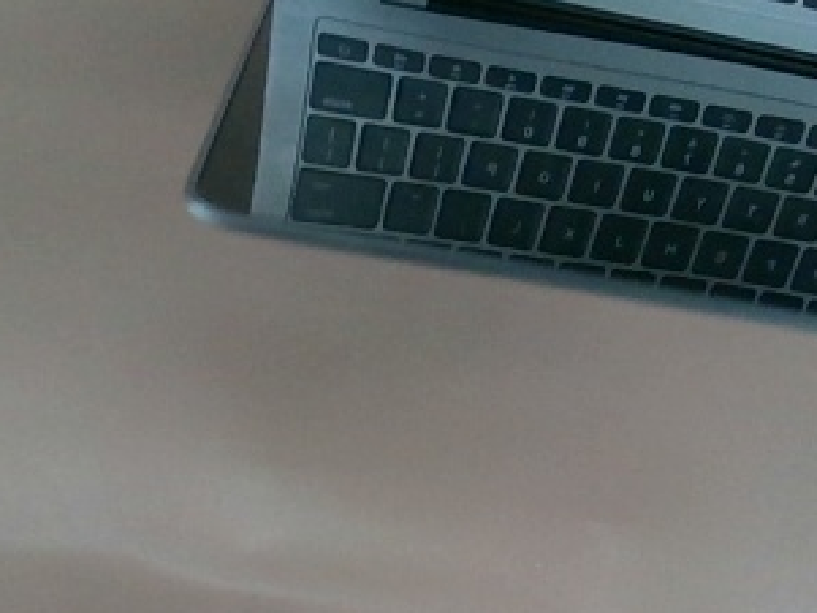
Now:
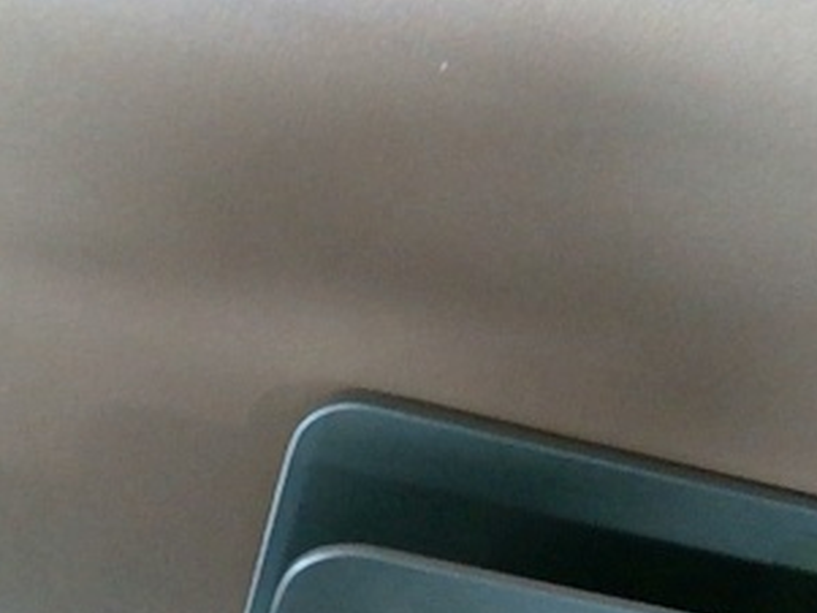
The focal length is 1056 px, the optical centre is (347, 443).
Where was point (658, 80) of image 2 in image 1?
out of view
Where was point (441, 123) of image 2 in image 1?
out of view
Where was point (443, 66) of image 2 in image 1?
out of view
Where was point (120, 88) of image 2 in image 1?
out of view
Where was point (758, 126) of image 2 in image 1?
out of view
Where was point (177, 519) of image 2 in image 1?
out of view
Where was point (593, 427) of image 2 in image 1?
out of view
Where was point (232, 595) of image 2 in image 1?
out of view
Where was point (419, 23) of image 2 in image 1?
out of view
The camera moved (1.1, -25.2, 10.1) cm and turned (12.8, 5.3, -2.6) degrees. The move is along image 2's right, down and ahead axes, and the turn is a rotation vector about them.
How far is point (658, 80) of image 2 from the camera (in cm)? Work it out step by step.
Same point in image 1: out of view, so can't triangulate
Depth: about 14.7 cm
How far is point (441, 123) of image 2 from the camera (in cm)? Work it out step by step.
Same point in image 1: out of view, so can't triangulate
Depth: about 14.9 cm
